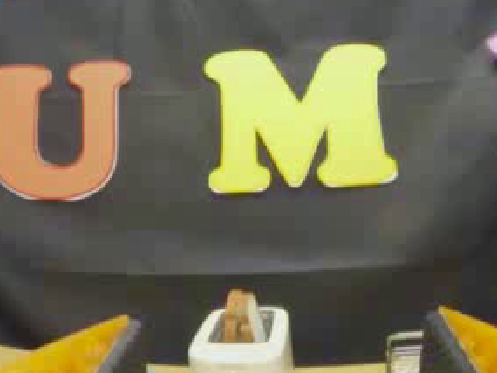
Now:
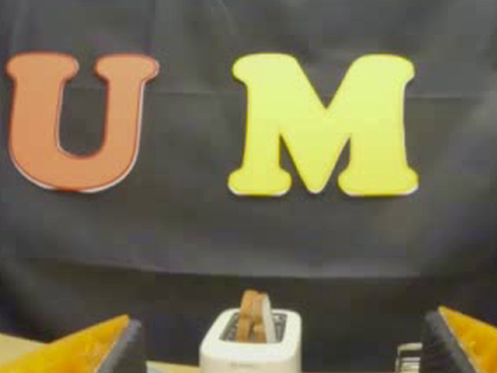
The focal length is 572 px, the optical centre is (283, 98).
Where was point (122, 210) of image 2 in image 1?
[107, 216]
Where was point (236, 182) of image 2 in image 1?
[216, 181]
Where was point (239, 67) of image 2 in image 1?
[211, 65]
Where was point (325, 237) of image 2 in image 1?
[309, 230]
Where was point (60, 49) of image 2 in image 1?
[32, 60]
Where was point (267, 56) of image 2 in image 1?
[238, 53]
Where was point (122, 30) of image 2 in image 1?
[92, 37]
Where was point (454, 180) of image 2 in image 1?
[433, 165]
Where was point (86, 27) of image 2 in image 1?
[56, 36]
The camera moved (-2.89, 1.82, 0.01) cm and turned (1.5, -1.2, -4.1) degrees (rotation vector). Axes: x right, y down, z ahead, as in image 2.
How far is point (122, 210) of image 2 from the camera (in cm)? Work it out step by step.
Same point in image 1: (107, 216)
Lens distortion: too large to triangulate
Depth by eye ≈ 101.0 cm
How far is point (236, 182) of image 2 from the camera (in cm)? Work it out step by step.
Same point in image 1: (216, 181)
Lens distortion: too large to triangulate
Depth by eye ≈ 102.1 cm
